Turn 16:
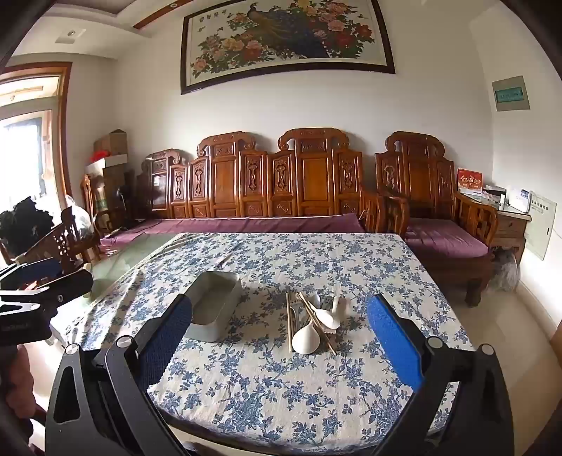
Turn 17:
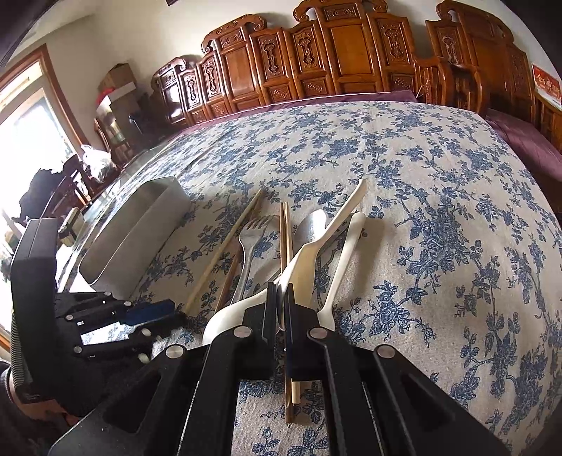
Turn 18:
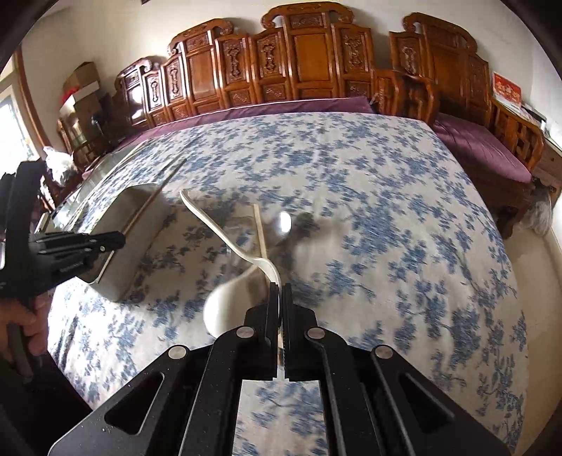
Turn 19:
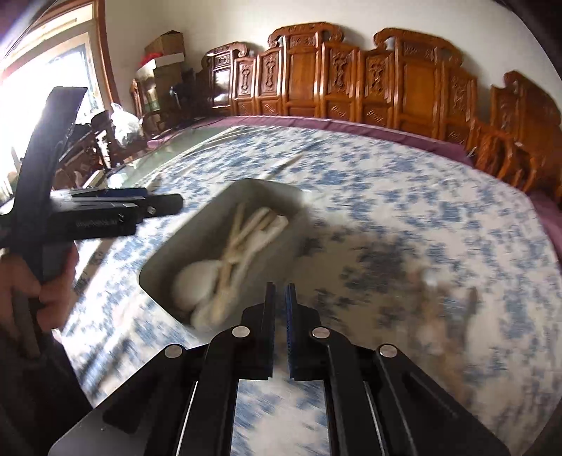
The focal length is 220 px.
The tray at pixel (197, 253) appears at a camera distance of 27.2 cm.
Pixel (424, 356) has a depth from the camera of 15.1 cm.
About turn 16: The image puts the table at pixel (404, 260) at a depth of 66.7 cm.
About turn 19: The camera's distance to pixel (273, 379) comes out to 16.1 cm.
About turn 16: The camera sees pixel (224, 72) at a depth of 138.4 cm.
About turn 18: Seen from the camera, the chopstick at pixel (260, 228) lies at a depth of 28.0 cm.
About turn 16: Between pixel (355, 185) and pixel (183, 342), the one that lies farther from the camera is pixel (355, 185).
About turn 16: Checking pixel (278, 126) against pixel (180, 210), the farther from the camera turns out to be pixel (180, 210).
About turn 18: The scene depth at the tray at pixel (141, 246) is 28.6 cm.
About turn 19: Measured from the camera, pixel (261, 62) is 114.7 cm away.
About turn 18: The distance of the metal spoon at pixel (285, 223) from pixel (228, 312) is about 13.6 cm.
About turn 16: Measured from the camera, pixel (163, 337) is 7.8 cm away.
